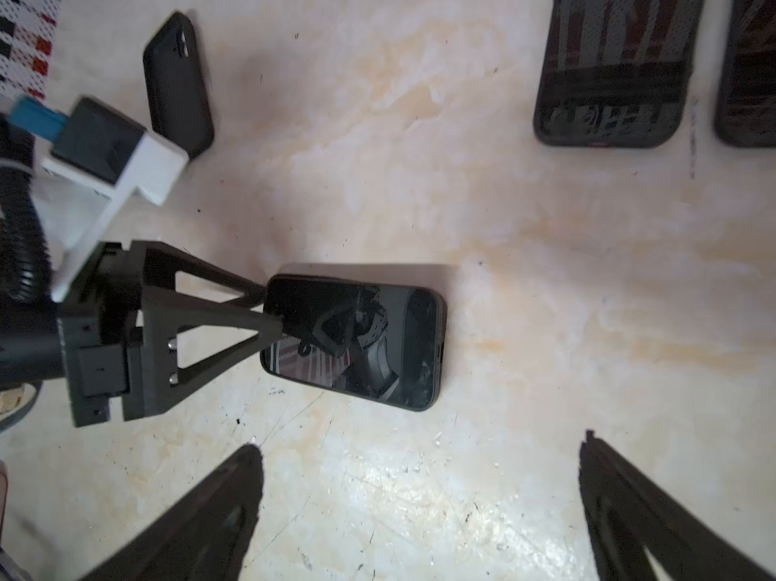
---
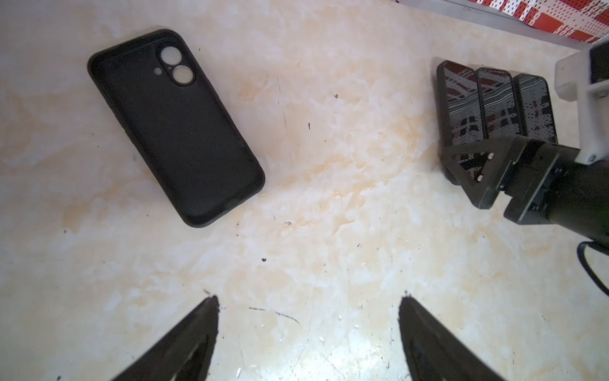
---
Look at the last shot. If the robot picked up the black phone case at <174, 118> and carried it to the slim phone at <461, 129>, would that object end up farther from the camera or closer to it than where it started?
Farther
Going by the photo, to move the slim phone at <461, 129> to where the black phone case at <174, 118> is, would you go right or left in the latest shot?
Left
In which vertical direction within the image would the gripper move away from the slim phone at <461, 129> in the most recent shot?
Down
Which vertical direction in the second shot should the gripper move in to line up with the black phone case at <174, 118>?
Up
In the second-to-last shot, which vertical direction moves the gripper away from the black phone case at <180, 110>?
Down
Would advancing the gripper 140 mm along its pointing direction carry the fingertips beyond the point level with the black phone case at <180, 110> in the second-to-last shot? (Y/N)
N
